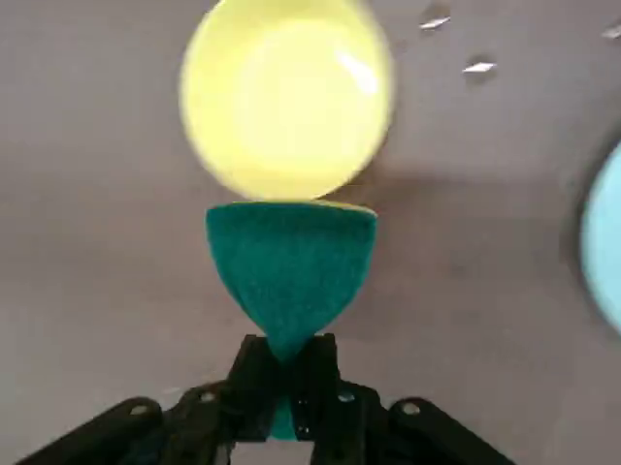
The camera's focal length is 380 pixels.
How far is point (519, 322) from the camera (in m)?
0.25
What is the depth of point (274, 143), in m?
0.25
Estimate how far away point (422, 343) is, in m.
0.27
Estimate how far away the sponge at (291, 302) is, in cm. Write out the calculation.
True size ≈ 5.4 cm
Edge pixels: (290, 203), (292, 358)
Size in the image = √((292 - 290)² + (358 - 203)²) = 155 px
Depth = focal length × true size / size in the image = 380 × 5.4 / 155 = 13.2 cm
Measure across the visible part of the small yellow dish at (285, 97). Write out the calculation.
True size ≈ 12.2 cm
Edge pixels: (180, 99), (392, 99)
Size in the image = 392 - 180 = 212 px
